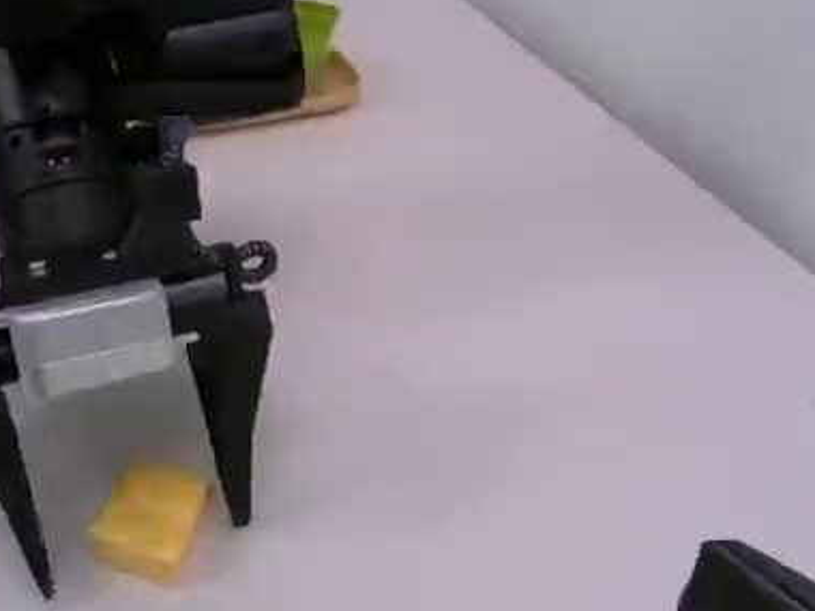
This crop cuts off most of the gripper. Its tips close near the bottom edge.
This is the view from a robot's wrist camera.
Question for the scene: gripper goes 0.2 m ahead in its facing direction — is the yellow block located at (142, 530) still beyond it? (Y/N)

N

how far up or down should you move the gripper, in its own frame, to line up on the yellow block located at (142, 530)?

0.137 m down

